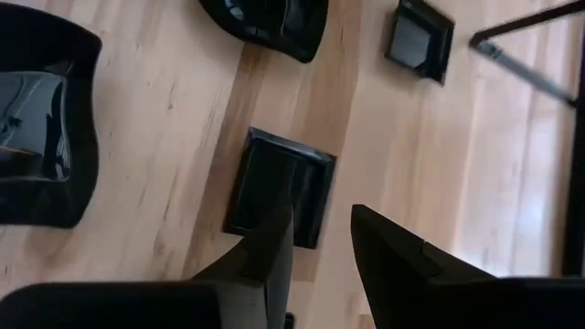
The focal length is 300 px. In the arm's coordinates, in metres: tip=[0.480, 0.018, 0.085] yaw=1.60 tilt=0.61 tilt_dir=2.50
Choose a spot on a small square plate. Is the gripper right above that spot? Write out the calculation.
Small square plate: pixel (278, 186)
Spot straight below the gripper: (259, 207)
Offset right in the picture ≈ 0.011 m
Offset up in the picture ≈ 0.014 m
Picture right, in the arm's axes = (cos(yaw), sin(yaw)) = (cos(1.60), sin(1.60)) = (-0.029, 1.000)
Picture up, in the arm's axes = (-sin(yaw), cos(yaw)) = (-1.000, -0.029)
Move = offset right × picture right + offset up × picture up = 0.011 × (-0.029, 1.000) + 0.014 × (-1.000, -0.029) = (-0.014, 0.011) m
New position = tip + move = (0.480, 0.018) + (-0.014, 0.011) = (0.466, 0.029) m
Distance to move = √((-0.014)² + 0.011²) = 0.018 m
Lined up (within 0.02 m)? 0.018 < 0.02, so yes
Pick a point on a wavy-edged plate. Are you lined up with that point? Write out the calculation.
Wavy-edged plate: pixel (41, 128)
Spot straight below the gripper: (259, 207)
Offset right in the picture ≈ -0.111 m
Offset up in the picture ≈ 0.038 m
Picture right, in the arm's axes = (cos(yaw), sin(yaw)) = (cos(1.60), sin(1.60)) = (-0.029, 1.000)
Picture up, in the arm's axes = (-sin(yaw), cos(yaw)) = (-1.000, -0.029)
Move = offset right × picture right + offset up × picture up = -0.111 × (-0.029, 1.000) + 0.038 × (-1.000, -0.029) = (-0.035, -0.112) m
New position = tip + move = (0.480, 0.018) + (-0.035, -0.112) = (0.445, -0.094) m
Distance to move = √((-0.035)² + (-0.112)²) = 0.117 m
Lined up (within 0.02 m)? 0.117 ≥ 0.02, so no
